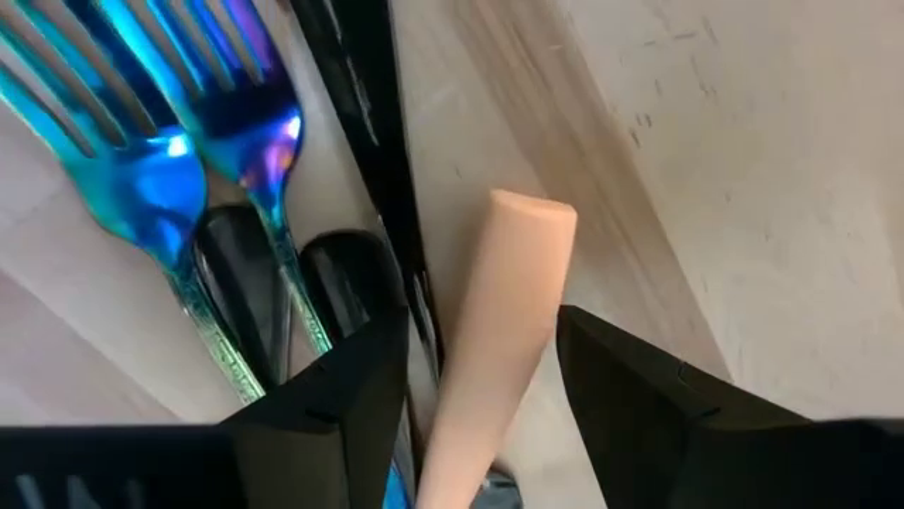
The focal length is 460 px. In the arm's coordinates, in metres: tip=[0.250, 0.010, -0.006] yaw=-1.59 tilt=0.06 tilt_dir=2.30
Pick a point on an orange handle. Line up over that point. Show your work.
Orange handle: at (493, 332)
Going straight down, the gripper lands at: (495, 331)
Error right in the picture ≈ -0.001 m
Error up in the picture ≈ 0.005 m
Picture right, in the arm's axes = (cos(yaw), sin(yaw)) = (cos(-1.59), sin(-1.59)) = (-0.019, -1.000)
Picture up, in the arm's axes = (-sin(yaw), cos(yaw)) = (1.000, -0.019)
Move = error right · picture right + error up · picture up = -0.001 · (-0.019, -1.000) + 0.005 · (1.000, -0.019) = (0.005, 0.001) m
Goal = tip + move = (0.250, 0.010) + (0.005, 0.001) = (0.255, 0.011) m
Distance to move = √(0.005² + 0.001²) = 0.005 m
Already lined up (within 0.02 m)? 0.005 < 0.02, so yes
